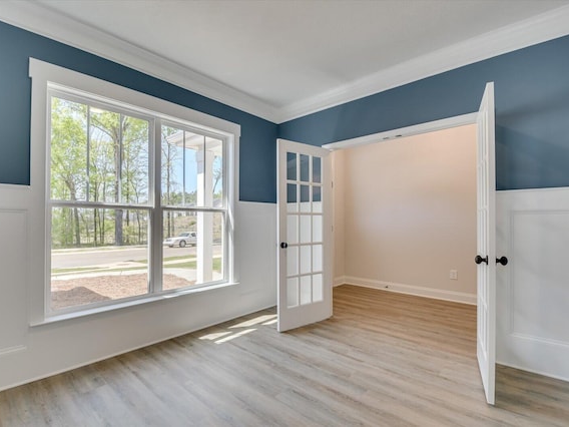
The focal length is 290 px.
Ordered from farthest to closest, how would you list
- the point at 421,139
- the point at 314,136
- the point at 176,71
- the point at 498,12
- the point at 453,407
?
the point at 421,139 → the point at 314,136 → the point at 176,71 → the point at 498,12 → the point at 453,407

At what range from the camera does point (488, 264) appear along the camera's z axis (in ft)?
6.34

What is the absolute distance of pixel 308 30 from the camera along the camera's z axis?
2417 millimetres

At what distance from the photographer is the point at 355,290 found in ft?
16.3

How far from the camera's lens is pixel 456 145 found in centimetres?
441

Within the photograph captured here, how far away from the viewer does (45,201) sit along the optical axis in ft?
7.15

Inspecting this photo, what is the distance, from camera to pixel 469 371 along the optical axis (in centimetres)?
231

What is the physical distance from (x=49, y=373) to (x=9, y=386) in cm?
22

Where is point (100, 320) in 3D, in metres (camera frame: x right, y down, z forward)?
(-1.56, 0.90, 2.39)

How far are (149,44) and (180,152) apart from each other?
1.02 meters

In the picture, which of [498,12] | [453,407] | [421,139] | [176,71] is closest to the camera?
[453,407]

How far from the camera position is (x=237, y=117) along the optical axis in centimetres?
364

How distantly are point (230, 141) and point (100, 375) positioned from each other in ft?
8.72

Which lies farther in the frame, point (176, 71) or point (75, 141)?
point (176, 71)

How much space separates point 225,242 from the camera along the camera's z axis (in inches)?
141

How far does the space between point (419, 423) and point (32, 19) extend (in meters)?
3.78

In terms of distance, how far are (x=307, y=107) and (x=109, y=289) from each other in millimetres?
3102

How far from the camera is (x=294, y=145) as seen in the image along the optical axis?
3264 millimetres

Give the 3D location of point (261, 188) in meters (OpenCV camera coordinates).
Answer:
(-0.31, -0.33, 3.93)

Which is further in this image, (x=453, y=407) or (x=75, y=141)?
(x=75, y=141)

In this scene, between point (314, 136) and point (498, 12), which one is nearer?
point (498, 12)

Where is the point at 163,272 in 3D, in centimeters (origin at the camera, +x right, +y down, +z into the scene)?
(-125, 60, 294)

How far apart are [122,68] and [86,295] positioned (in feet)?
6.74
